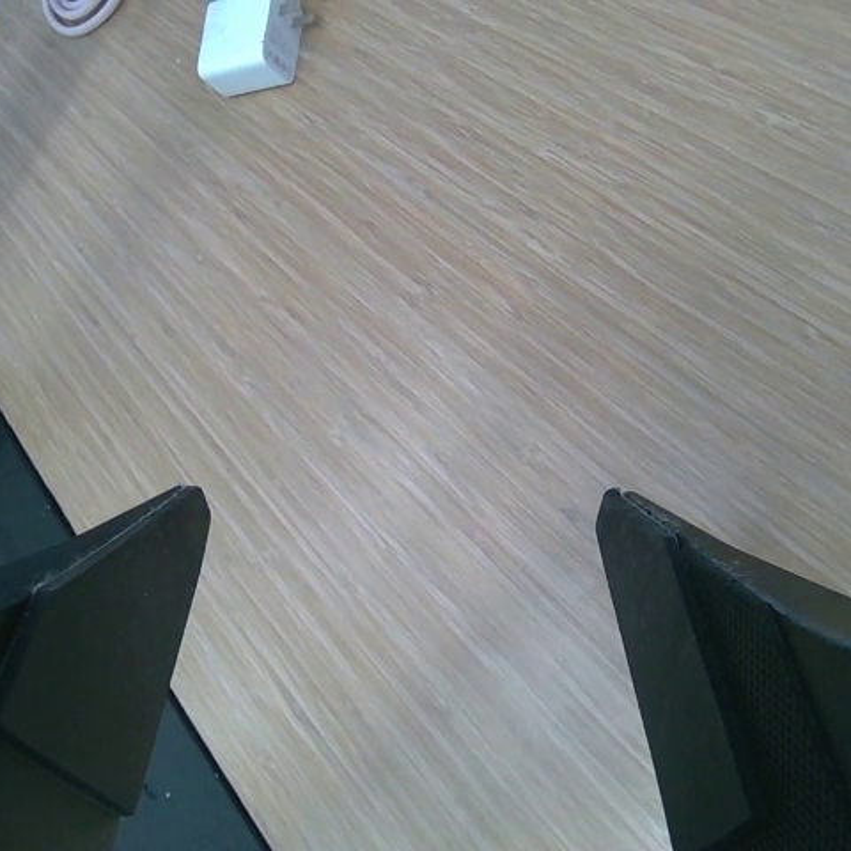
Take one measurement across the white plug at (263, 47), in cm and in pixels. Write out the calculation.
Actual size ≈ 6.3 cm
Edge pixels: (201, 47), (298, 47)
Size in the image = 298 − 201 = 97 px
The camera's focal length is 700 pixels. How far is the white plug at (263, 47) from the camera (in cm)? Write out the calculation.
Distance = focal length × actual size / size in the image = 700 × 6.3 / 97 = 45.5 cm
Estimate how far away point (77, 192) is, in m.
0.54
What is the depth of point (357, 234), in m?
0.40
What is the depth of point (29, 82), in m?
0.59
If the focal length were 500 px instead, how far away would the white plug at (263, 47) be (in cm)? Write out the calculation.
Distance = focal length × actual size / size in the image = 500 × 6.3 / 97 = 32.5 cm
